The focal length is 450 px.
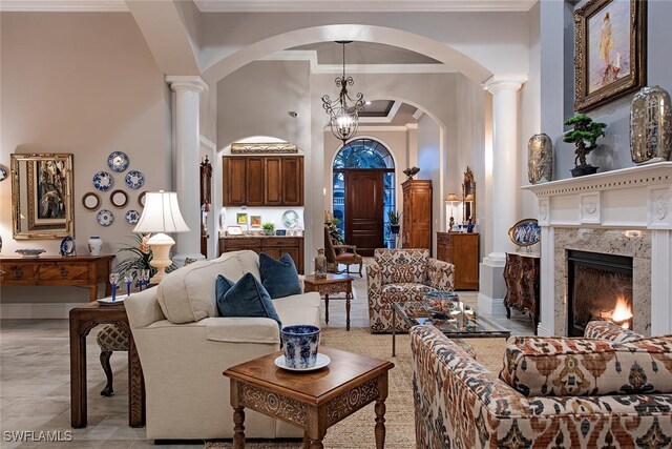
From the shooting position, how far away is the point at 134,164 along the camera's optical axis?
5.36 m

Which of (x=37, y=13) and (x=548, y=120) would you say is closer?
(x=548, y=120)

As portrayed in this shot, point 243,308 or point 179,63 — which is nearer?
point 243,308

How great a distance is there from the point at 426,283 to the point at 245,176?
15.7ft

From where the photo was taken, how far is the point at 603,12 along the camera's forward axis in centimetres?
364

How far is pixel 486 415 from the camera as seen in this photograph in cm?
116

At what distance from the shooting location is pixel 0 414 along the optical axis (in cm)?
280

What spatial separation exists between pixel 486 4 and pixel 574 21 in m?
1.47

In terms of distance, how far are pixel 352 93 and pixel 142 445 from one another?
6.82 m

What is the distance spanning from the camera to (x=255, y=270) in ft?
12.9

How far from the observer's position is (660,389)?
118 centimetres

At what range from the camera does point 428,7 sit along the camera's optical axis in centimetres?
527

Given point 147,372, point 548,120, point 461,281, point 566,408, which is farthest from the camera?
point 461,281

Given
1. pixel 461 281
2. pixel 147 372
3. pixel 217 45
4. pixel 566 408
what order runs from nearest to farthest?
pixel 566 408 < pixel 147 372 < pixel 217 45 < pixel 461 281

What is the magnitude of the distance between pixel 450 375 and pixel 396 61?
7.32 meters

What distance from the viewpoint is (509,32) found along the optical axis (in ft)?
17.5

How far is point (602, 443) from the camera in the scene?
44.9 inches

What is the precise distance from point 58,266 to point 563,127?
5.50 metres

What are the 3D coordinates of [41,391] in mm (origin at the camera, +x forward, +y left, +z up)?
(3168, 2081, -1179)

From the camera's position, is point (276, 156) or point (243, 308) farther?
point (276, 156)

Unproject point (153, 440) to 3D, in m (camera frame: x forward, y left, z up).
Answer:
(2.43, 0.99, -1.17)

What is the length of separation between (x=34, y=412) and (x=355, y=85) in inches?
266

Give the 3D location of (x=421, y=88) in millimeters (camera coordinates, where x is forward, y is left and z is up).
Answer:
(8102, -1546, 2447)
